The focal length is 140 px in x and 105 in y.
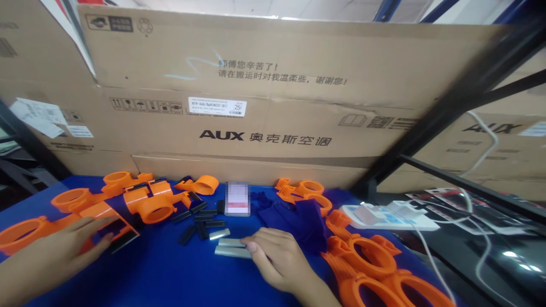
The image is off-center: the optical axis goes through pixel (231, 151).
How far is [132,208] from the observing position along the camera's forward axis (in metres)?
0.365

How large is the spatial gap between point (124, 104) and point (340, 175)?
0.745 m

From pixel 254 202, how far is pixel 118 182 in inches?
18.61

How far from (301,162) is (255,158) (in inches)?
6.28

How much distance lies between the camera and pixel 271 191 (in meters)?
0.498

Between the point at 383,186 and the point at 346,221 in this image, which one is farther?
the point at 383,186

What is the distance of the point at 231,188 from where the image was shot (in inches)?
18.16

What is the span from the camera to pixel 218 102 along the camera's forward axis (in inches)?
13.39

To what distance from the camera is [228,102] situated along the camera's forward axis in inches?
13.37

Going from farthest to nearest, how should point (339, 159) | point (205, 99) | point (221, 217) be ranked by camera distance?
point (339, 159) → point (221, 217) → point (205, 99)

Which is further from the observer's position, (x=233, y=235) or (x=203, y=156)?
(x=203, y=156)

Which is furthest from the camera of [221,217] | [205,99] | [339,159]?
[339,159]

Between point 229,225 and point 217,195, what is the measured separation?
0.125 metres

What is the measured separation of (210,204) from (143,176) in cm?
29.2

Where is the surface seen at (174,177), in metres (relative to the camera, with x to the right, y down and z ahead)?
(-0.221, 0.136, 0.530)

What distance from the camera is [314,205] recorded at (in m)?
0.371

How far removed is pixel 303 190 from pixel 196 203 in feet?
1.207

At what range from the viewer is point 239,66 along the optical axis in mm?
301

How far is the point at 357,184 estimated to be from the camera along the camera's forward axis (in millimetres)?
519

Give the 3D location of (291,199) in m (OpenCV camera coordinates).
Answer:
(0.204, 0.221, 0.467)

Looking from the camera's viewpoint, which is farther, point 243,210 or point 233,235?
point 243,210

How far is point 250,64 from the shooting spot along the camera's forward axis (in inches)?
11.81

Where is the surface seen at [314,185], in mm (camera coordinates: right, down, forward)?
(304, 168, 497)
